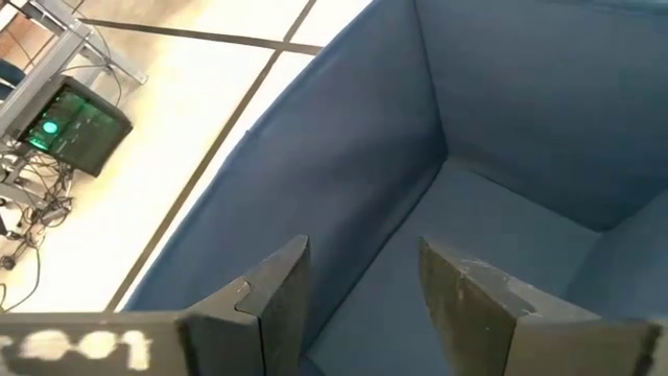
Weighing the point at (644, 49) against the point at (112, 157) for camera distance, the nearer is the point at (644, 49).
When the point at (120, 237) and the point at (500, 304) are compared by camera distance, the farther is the point at (120, 237).
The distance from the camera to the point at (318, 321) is 16.5 in.
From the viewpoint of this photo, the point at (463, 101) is 14.1 in away.
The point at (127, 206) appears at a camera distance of 80.4 in.
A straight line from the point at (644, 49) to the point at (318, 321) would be 15.3 in long.
